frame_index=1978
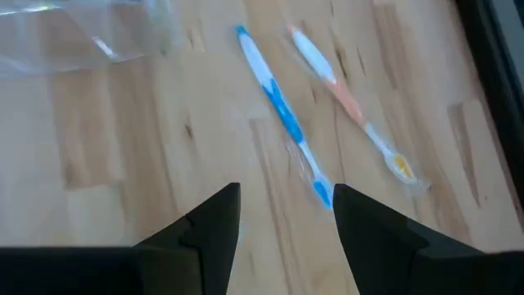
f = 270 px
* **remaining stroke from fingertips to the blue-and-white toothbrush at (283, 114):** 140 millimetres
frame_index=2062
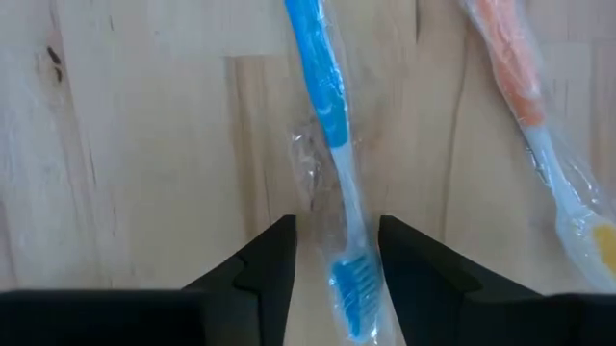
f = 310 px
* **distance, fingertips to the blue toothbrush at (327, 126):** 35 millimetres
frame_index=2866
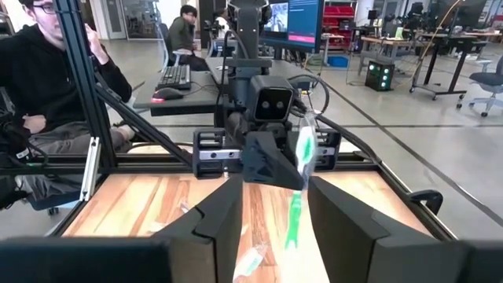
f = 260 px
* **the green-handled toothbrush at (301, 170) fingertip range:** 125 millimetres
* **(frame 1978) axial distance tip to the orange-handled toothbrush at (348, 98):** 156 millimetres
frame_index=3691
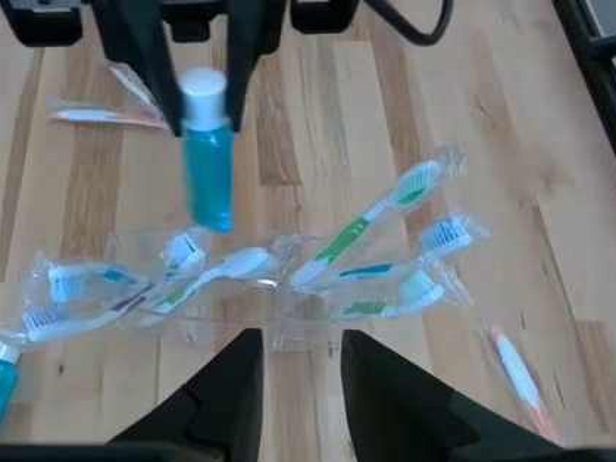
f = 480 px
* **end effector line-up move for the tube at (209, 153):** left: 34 millimetres and up: 26 millimetres
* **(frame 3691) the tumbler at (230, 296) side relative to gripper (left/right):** left
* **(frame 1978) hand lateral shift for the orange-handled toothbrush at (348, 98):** right: 71 millimetres
